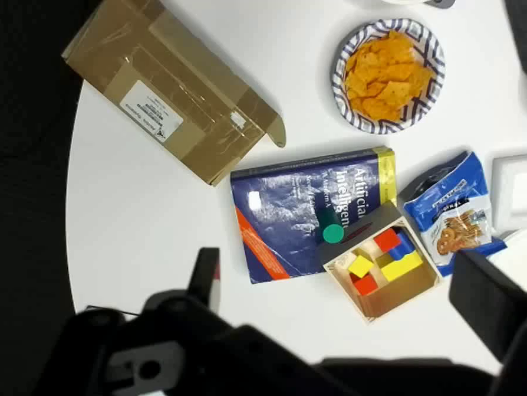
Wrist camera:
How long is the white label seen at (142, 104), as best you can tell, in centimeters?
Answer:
around 7.7 cm
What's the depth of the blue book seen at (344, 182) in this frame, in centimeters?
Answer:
63.9 cm from the camera.
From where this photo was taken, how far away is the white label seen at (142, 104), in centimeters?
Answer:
Around 58.0 cm.
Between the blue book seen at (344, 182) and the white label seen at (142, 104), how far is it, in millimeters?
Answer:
Around 306 mm, point to point.
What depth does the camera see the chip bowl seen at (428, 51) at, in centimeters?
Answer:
The chip bowl seen at (428, 51) sits about 58.0 cm away.
